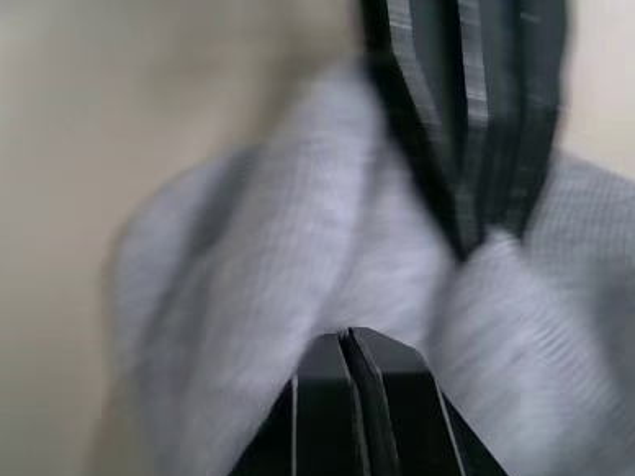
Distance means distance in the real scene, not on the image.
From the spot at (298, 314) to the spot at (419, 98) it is 4.0cm.
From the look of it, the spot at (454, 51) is 10.1cm from the camera.
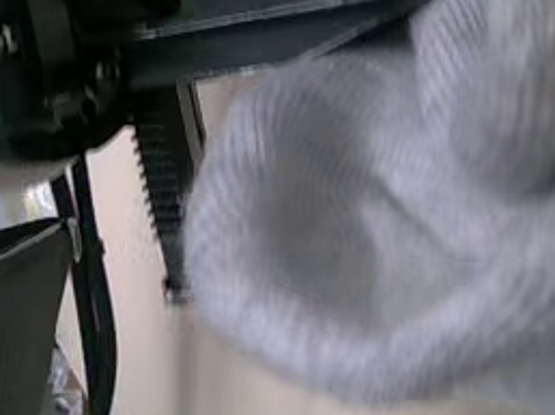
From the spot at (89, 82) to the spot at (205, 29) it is 2.2cm.
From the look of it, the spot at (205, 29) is 11.6cm from the camera.
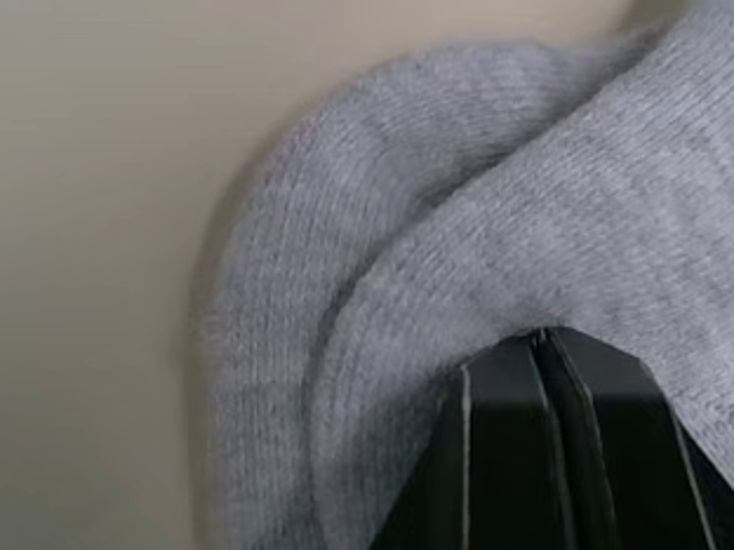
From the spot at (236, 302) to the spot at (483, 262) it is 2.6cm.
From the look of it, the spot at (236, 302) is 9.7cm from the camera.
